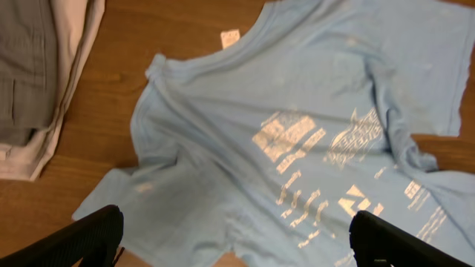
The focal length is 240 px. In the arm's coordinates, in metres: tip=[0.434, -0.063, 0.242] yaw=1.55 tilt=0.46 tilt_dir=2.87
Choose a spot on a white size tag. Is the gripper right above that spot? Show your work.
White size tag: pixel (230, 35)
Spot straight below the gripper: (216, 156)
Error right in the image ≈ 0.017 m
Error up in the image ≈ 0.169 m
Image right, in the arm's axes = (cos(yaw), sin(yaw)) = (cos(1.55), sin(1.55)) = (0.021, 1.000)
Image up, in the arm's axes = (-sin(yaw), cos(yaw)) = (-1.000, 0.021)
Move = error right × image right + error up × image up = 0.017 × (0.021, 1.000) + 0.169 × (-1.000, 0.021) = (-0.169, 0.021) m
Goal = tip + move = (0.434, -0.063) + (-0.169, 0.021) = (0.265, -0.042) m
Length of the move = √((-0.169)² + 0.021²) = 0.170 m
Lined up (within 0.02 m)? 0.170 ≥ 0.02, so no
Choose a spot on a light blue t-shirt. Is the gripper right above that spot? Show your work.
Light blue t-shirt: pixel (276, 121)
Spot straight below the gripper: (216, 156)
Error right in the image ≈ 0.085 m
Error up in the image ≈ 0.051 m
Image right, in the arm's axes = (cos(yaw), sin(yaw)) = (cos(1.55), sin(1.55)) = (0.021, 1.000)
Image up, in the arm's axes = (-sin(yaw), cos(yaw)) = (-1.000, 0.021)
Move = error right × image right + error up × image up = 0.085 × (0.021, 1.000) + 0.051 × (-1.000, 0.021) = (-0.049, 0.086) m
Goal = tip + move = (0.434, -0.063) + (-0.049, 0.086) = (0.385, 0.023) m
Length of the move = √((-0.049)² + 0.086²) = 0.099 m
Lined up (within 0.02 m)? 0.099 ≥ 0.02, so no
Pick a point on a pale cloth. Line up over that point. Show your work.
Pale cloth: pixel (78, 15)
Spot straight below the gripper: (216, 156)
Error right in the image ≈ -0.166 m
Error up in the image ≈ 0.170 m
Image right, in the arm's axes = (cos(yaw), sin(yaw)) = (cos(1.55), sin(1.55)) = (0.021, 1.000)
Image up, in the arm's axes = (-sin(yaw), cos(yaw)) = (-1.000, 0.021)
Move = error right × image right + error up × image up = -0.166 × (0.021, 1.000) + 0.170 × (-1.000, 0.021) = (-0.173, -0.162) m
Goal = tip + move = (0.434, -0.063) + (-0.173, -0.162) = (0.261, -0.225) m
Length of the move = √((-0.173)² + (-0.162)²) = 0.237 m
Lined up before moving (within 0.02 m)? 0.237 ≥ 0.02, so no
